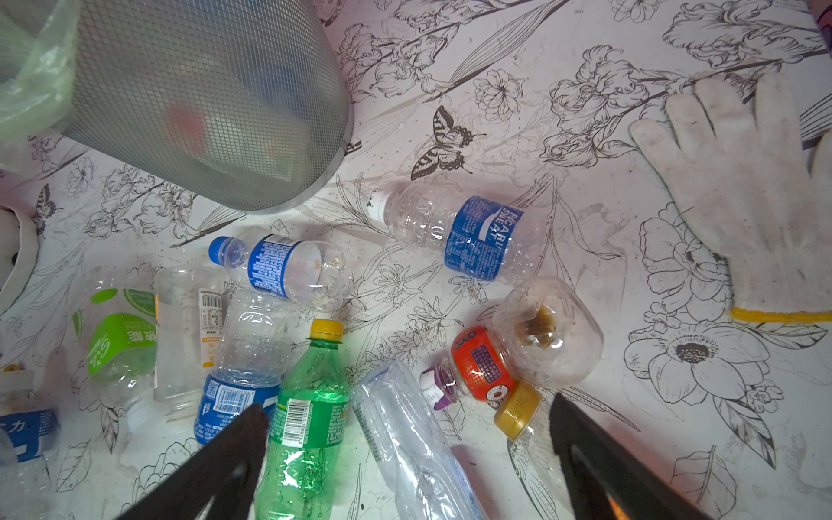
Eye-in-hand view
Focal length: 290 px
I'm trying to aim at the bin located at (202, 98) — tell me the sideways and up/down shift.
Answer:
14.3 cm to the left and 8.8 cm up.
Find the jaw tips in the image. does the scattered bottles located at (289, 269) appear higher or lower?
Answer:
Higher.
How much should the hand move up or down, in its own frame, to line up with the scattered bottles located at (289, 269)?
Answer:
4.2 cm down.
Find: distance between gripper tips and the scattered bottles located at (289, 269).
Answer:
20.6 cm.
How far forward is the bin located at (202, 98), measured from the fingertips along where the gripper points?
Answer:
16.1 cm.
